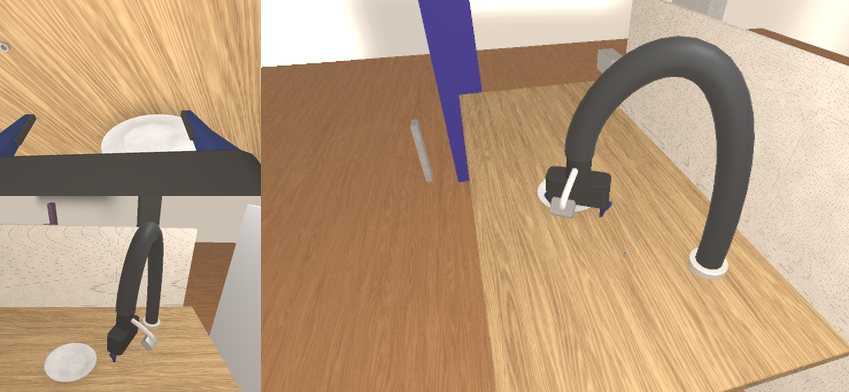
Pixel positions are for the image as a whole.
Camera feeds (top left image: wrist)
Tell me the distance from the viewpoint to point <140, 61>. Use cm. Maybe 21.3 centimetres.
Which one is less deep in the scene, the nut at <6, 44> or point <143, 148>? The nut at <6, 44> is nearer.
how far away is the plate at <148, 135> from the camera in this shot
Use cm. Looks like 31.2 centimetres.
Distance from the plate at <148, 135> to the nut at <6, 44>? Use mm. Straight line: 255 millimetres.
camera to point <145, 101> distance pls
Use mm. Close to 260 millimetres.
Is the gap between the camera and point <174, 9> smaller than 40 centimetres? Yes.
